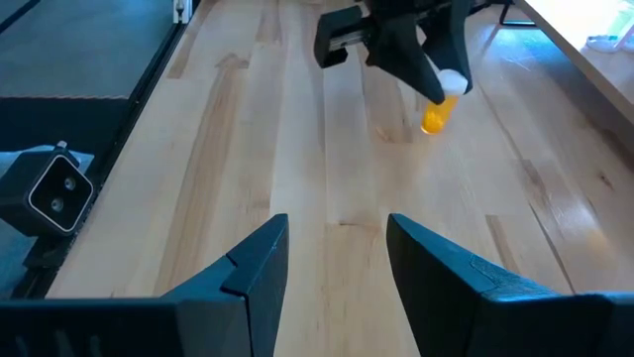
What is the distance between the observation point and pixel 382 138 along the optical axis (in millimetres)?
315

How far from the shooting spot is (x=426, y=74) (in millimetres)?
265

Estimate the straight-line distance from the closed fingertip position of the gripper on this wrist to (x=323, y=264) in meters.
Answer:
0.13

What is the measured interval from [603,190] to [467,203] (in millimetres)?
130

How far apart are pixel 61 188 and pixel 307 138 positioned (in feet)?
0.64

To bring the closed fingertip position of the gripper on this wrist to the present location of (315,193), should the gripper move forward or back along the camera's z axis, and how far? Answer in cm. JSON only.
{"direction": "forward", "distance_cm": 16.1}

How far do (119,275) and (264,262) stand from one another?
198 millimetres

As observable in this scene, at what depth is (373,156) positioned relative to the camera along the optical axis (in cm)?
30.0

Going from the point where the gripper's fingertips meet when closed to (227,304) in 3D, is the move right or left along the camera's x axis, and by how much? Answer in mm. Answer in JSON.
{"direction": "left", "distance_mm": 25}

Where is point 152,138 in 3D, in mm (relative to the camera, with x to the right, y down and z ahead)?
(-154, -39, 303)

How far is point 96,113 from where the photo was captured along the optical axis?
32.0 centimetres

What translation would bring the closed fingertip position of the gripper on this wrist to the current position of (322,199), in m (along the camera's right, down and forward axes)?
(-0.005, -0.002, 0.158)

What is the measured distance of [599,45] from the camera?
35.0 cm

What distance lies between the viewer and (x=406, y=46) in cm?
26.0

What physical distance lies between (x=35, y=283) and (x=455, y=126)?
371 millimetres

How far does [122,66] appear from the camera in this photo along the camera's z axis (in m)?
0.37

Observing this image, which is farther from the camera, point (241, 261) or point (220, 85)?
point (220, 85)

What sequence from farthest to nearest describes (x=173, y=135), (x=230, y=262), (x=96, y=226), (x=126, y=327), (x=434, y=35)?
(x=173, y=135), (x=434, y=35), (x=96, y=226), (x=230, y=262), (x=126, y=327)

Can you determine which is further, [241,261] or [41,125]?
[41,125]

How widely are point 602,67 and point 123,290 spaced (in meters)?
0.47

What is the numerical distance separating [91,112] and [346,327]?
31.4 cm

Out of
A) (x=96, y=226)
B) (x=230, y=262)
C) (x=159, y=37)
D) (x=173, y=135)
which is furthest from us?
(x=159, y=37)

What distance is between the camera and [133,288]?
21.5cm

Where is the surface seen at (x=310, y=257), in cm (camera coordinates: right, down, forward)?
(-0.4, 5.6, 23.5)

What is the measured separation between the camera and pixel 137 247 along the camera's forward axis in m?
0.23

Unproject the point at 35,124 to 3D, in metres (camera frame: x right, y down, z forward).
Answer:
(-0.269, -0.053, 0.308)

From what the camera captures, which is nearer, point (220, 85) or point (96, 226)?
point (96, 226)
